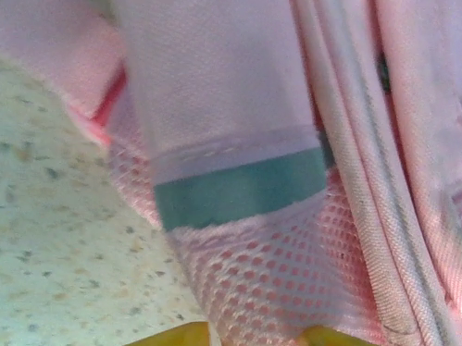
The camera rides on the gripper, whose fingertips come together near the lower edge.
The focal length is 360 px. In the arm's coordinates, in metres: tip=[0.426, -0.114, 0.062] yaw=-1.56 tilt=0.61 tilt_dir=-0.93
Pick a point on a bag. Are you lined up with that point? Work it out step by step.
Bag: pixel (391, 245)
Where the gripper would land if it went straight down: (252, 341)
Gap right in the image ≈ 0.055 m
Gap up in the image ≈ 0.018 m
Image right, in the arm's axes = (cos(yaw), sin(yaw)) = (cos(-1.56), sin(-1.56)) = (0.011, -1.000)
Image up, in the arm's axes = (-sin(yaw), cos(yaw)) = (1.000, 0.011)
Move = gap right × image right + gap up × image up = 0.055 × (0.011, -1.000) + 0.018 × (1.000, 0.011) = (0.019, -0.055) m
Target = tip + move = (0.426, -0.114) + (0.019, -0.055) = (0.445, -0.169) m
Length of the move = √(0.019² + (-0.055)²) = 0.058 m
Lined up (within 0.02 m)? 0.058 ≥ 0.02, so no
